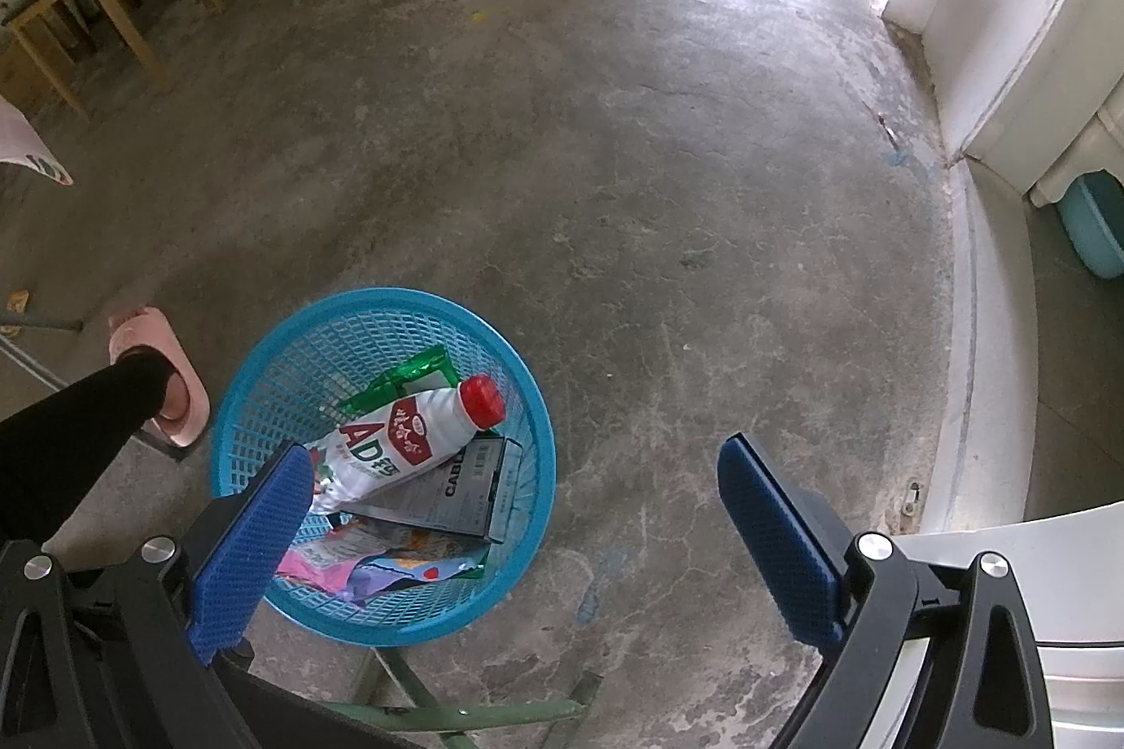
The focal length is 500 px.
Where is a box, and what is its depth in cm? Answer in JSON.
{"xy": [465, 497], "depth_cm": 34.6}
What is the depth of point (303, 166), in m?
0.698
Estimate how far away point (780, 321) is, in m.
0.538
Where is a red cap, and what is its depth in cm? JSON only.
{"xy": [478, 394], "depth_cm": 34.5}
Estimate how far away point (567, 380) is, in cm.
53.3
